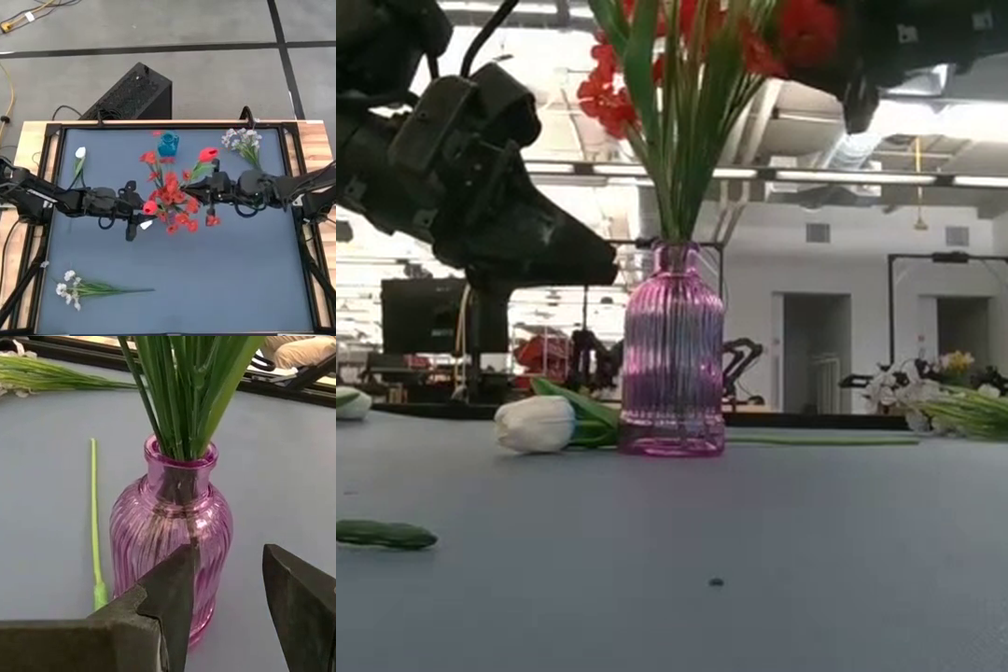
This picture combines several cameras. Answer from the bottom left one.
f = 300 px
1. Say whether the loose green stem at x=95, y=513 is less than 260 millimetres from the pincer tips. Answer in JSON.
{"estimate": true}
